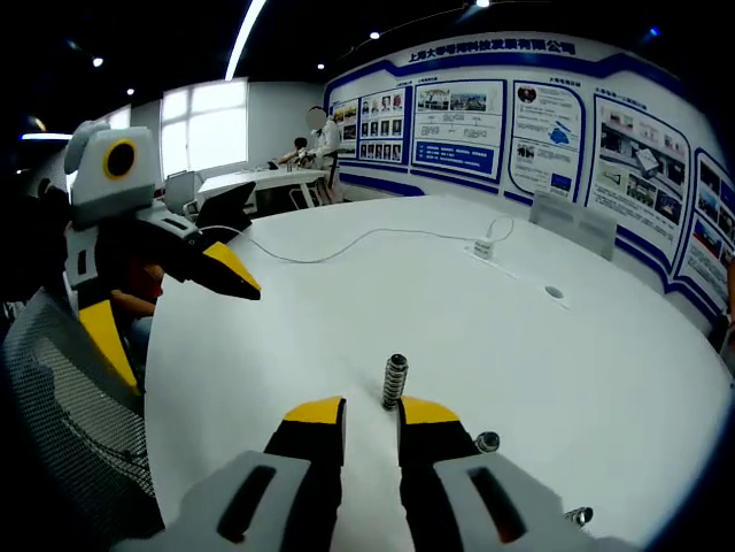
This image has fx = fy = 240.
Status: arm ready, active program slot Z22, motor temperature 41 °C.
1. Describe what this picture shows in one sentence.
A gripper with yellow-tipped fingers reaches towards a small ridged metal piece that looks like a spring, with more metal pieces to the right and a second gripper on the left.
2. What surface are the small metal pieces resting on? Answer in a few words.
A white tabletop
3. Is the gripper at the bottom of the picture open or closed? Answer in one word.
Open
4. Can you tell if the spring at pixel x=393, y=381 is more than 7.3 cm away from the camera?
yes
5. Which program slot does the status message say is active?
The active program slot is Z22.
